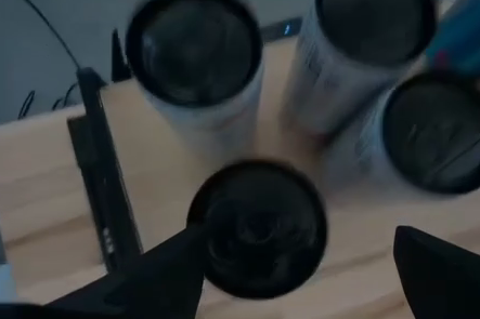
How much space is there between your fingertips and the canned beverage at pixel (193, 40), in m? Answer: Estimated at 0.094 m.
